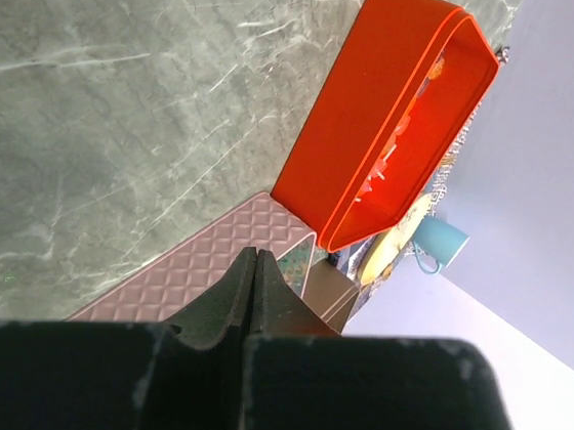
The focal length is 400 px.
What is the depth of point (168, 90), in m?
0.181
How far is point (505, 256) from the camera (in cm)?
86.7
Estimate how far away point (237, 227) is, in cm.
27.1
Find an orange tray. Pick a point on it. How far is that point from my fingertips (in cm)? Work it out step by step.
Where the fingertips would meet: pixel (259, 258), depth ≈ 14.9 cm
Orange tray: pixel (403, 29), depth ≈ 24.0 cm
Ahead = object depth − fingertip depth = 24.0 − 14.9 = 9.1 cm
Right of the fingertips ≈ 8.3 cm
Down from the fingertips ≈ -12.7 cm
Total distance = √(ahead² + right² + down²) = √(9.1² + 8.3² + (-12.7)²) = 17.7 cm
